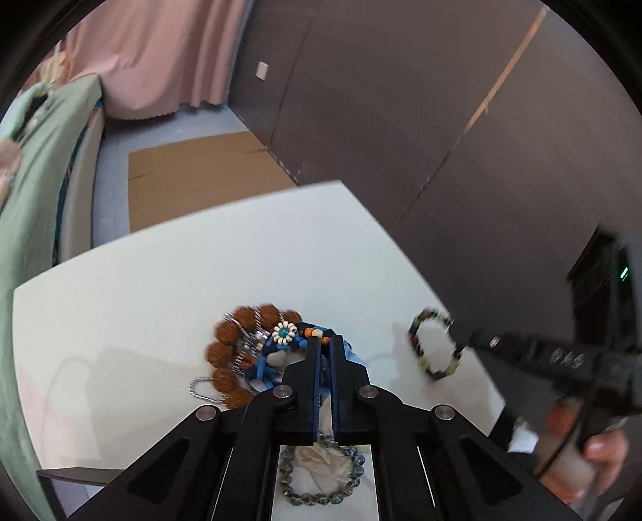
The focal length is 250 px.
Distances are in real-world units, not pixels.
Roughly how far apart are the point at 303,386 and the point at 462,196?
564mm

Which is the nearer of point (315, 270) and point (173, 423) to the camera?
point (173, 423)

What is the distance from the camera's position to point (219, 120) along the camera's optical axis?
1121 millimetres

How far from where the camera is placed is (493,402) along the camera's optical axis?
0.666 ft

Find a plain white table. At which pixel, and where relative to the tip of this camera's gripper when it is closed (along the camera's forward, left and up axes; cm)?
(160, 280), offset (4.1, 13.3, 3.3)

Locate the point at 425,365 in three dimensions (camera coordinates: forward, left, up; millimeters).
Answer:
(205, -94, -80)

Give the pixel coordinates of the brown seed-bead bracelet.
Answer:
[225,353]

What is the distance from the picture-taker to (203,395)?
0.141 m

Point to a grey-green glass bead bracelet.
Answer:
[321,472]

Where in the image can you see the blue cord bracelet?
(299,341)

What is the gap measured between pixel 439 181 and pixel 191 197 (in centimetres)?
80.3

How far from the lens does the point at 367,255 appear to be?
0.255 m

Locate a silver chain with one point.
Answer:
(192, 388)

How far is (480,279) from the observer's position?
515 mm

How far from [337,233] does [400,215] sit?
1.480ft

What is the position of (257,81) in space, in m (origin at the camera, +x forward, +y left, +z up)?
(0.911, 0.327, 0.984)

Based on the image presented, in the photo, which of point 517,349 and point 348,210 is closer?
point 517,349

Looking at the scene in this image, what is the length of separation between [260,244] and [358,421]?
185 mm

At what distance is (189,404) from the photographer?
0.441ft

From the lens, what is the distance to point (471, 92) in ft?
1.148

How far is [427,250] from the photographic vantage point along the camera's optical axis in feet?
2.017
